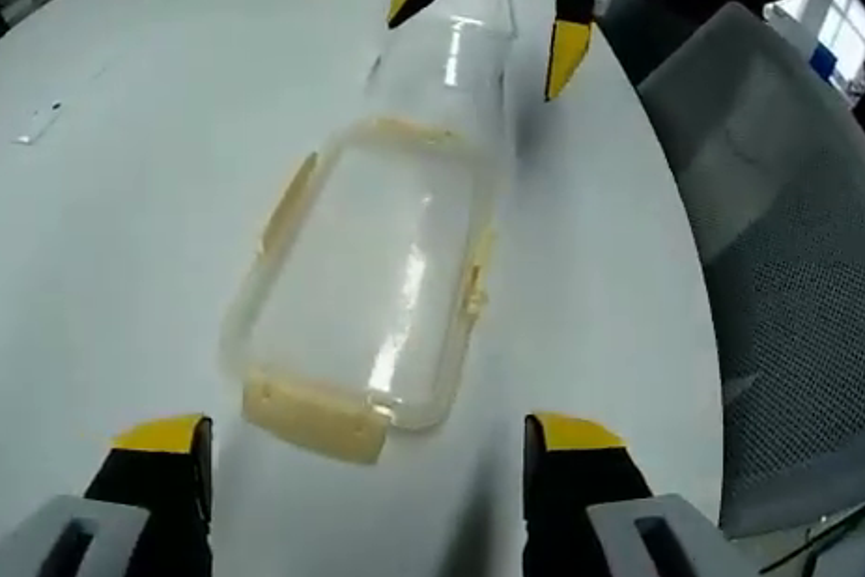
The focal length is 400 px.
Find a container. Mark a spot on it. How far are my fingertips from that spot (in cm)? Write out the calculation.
Where the fingertips would meet: pixel (377, 389), depth ~ 12.4 cm
Container: pixel (350, 320), depth ~ 18.3 cm
Ahead = object depth - fingertip depth = 18.3 - 12.4 = 5.9 cm
Right of the fingertips ~ -1.4 cm
Down from the fingertips ~ -1.1 cm
Straight-line distance = sqrt(ahead**2 + right**2 + down**2) = sqrt(5.9**2 + (-1.4)**2 + (-1.1)**2) = 6.2 cm
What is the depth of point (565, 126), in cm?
28.8
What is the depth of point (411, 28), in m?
0.37
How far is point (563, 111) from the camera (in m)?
0.30
